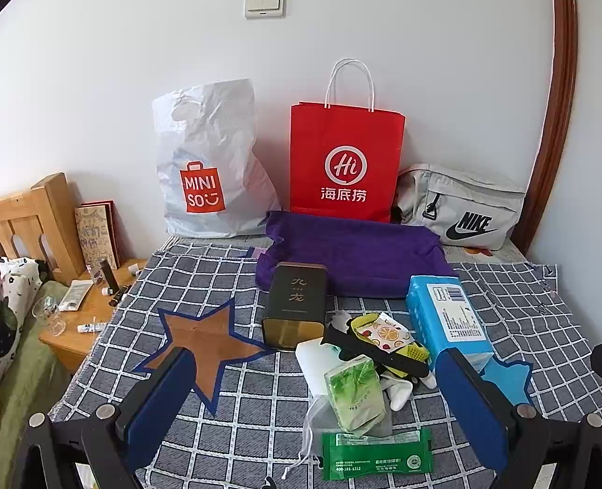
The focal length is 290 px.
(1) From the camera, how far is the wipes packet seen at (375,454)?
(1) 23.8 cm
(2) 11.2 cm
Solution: 1
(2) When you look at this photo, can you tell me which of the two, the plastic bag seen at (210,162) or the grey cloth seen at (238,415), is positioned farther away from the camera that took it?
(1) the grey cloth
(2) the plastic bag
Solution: 2
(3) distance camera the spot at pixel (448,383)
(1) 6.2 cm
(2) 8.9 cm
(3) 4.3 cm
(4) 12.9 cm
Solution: 2
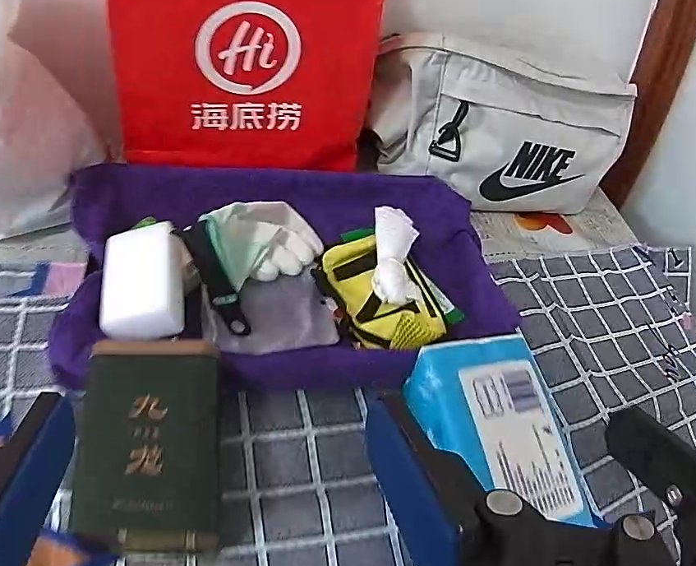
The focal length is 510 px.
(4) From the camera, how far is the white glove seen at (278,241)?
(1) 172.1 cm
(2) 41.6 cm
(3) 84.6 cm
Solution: 2
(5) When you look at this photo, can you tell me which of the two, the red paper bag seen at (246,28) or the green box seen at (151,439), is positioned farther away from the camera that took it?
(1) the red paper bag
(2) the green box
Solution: 1
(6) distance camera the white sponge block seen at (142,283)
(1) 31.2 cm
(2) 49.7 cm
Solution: 1
